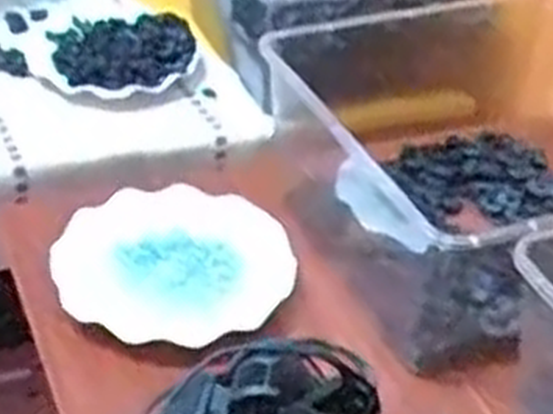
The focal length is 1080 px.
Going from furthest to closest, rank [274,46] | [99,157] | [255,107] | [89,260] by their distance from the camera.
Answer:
[255,107] → [99,157] → [274,46] → [89,260]

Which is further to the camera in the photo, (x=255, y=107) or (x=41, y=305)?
(x=255, y=107)

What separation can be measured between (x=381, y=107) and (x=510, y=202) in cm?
17.9

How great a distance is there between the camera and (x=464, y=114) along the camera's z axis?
3.703ft

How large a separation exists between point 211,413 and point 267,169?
428 mm

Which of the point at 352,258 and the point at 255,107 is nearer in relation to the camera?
the point at 352,258

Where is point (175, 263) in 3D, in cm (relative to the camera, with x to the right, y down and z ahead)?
(-8.2, 4.6, 87.9)

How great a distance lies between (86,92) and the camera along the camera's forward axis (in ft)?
3.69

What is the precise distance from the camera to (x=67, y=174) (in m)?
1.06

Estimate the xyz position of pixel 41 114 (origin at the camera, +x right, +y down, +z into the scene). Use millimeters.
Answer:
(-245, -96, 1120)

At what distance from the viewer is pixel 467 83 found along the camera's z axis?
1111 millimetres

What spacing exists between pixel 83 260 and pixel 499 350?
12.82 inches

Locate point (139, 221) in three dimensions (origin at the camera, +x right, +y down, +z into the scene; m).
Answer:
(-0.114, 0.012, 0.899)

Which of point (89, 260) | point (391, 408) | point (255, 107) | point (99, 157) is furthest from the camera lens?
point (255, 107)

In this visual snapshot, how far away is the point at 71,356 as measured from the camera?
83.8 cm

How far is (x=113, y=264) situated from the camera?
2.817ft

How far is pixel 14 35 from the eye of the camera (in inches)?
50.82

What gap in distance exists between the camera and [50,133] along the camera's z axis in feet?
3.62

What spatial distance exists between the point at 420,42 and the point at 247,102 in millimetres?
224

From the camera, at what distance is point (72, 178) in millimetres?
1057

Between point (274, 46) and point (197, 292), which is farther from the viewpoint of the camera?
point (274, 46)

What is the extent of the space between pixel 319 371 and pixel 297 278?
145 millimetres

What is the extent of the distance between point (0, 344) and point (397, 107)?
0.65m
